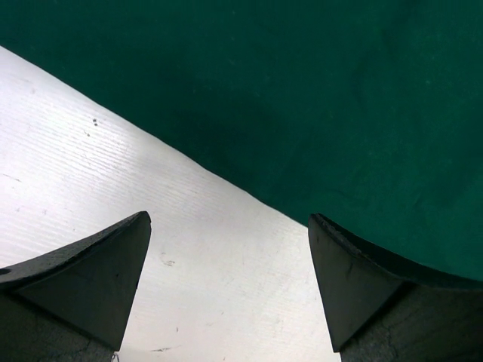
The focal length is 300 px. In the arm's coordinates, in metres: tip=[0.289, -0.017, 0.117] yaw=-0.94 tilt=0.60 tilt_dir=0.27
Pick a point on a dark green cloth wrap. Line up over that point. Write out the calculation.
Dark green cloth wrap: at (339, 99)
Spot straight below the gripper: (206, 167)
Gap right in the image ≈ 0.108 m
Gap up in the image ≈ 0.054 m
Image right, in the arm's axes = (cos(yaw), sin(yaw)) = (cos(-0.94), sin(-0.94)) = (0.590, -0.808)
Image up, in the arm's axes = (-sin(yaw), cos(yaw)) = (0.808, 0.590)
Move = gap right · image right + gap up · image up = 0.108 · (0.590, -0.808) + 0.054 · (0.808, 0.590) = (0.107, -0.055) m
Goal = tip + move = (0.289, -0.017) + (0.107, -0.055) = (0.396, -0.072) m
Length of the move = √(0.107² + (-0.055)²) = 0.120 m
Lined up before moving (within 0.02 m)? 0.120 ≥ 0.02, so no
